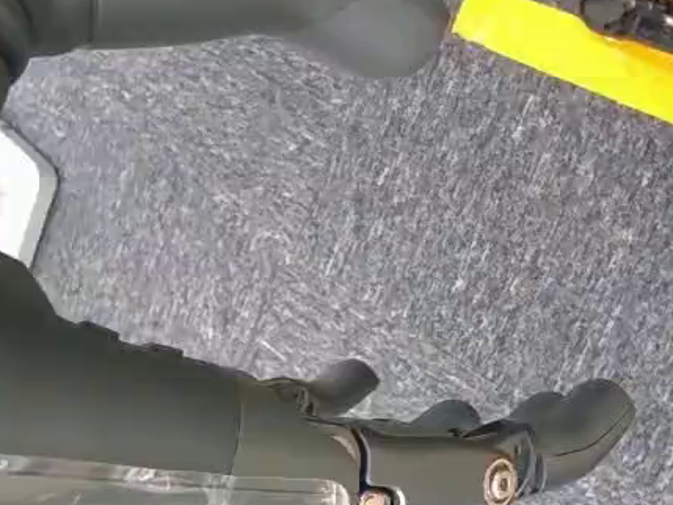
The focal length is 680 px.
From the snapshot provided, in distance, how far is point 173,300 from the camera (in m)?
1.024

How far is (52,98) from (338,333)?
651 millimetres

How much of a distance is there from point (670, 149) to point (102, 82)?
0.842 metres

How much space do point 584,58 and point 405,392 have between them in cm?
42.8

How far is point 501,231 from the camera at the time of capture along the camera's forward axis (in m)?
0.725

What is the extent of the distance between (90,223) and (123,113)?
0.599 ft

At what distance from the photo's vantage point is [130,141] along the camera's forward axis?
3.489 feet

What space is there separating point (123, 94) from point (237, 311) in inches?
15.12

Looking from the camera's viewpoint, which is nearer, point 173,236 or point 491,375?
point 491,375

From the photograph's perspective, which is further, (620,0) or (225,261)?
(225,261)

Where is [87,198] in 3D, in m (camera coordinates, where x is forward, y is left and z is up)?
(1.128, 0.381, 0.085)

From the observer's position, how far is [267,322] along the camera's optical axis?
0.923 meters

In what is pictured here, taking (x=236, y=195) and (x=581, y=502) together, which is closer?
(x=581, y=502)

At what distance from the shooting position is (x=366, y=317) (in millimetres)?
833

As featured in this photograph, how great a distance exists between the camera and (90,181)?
3.683 ft

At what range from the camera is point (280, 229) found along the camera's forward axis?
0.905 m

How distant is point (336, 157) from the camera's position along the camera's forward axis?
0.847 meters

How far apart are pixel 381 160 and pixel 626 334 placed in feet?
1.127

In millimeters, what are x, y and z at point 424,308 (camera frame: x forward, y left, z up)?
(786, -103, -65)

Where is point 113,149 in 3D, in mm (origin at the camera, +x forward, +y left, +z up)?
(1088, 330, 156)

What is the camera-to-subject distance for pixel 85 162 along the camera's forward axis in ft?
3.698
